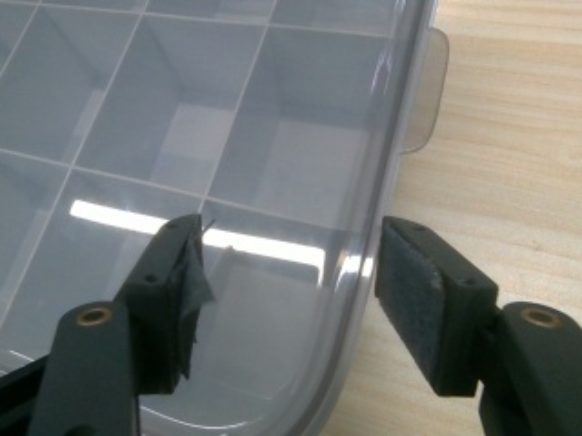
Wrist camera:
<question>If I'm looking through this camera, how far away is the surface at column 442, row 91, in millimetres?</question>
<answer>approx. 213 mm</answer>
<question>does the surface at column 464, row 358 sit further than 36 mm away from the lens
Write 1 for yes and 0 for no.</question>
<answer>1</answer>
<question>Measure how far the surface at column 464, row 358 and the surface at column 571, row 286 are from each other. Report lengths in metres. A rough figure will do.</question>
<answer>approx. 0.14 m</answer>
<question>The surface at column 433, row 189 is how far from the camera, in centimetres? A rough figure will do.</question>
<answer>approx. 20 cm</answer>
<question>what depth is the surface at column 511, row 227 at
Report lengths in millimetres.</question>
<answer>approx. 189 mm</answer>
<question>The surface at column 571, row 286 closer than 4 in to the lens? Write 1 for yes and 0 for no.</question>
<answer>0</answer>
